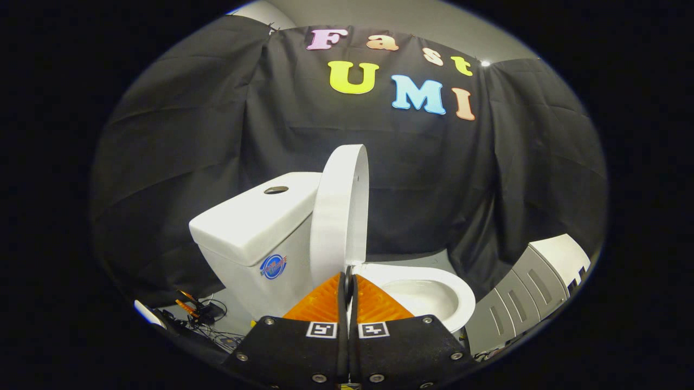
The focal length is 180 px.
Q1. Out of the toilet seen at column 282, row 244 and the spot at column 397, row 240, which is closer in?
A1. The toilet seen at column 282, row 244

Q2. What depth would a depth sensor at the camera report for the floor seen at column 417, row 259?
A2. 106.9 cm

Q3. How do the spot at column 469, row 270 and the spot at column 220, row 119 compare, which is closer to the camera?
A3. The spot at column 220, row 119

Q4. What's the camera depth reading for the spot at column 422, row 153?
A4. 99.2 cm

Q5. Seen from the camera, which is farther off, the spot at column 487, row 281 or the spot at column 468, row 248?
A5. The spot at column 468, row 248

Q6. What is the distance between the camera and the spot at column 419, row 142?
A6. 97.4 cm

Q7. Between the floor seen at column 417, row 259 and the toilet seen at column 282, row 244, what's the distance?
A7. 107.4 cm

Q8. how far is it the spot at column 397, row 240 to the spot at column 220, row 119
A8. 139.7 cm

